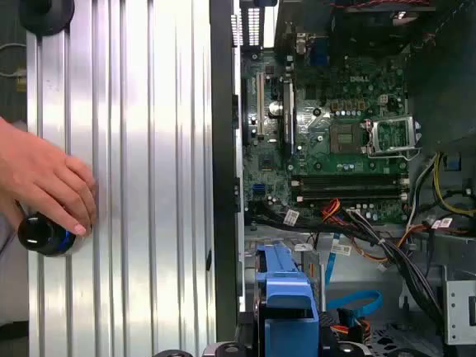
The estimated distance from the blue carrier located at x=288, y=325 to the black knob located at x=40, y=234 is 0.410 m.
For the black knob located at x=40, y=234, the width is 0.043 m.
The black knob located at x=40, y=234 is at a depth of 0.411 m.
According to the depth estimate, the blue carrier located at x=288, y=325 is 0.123 m from the camera.
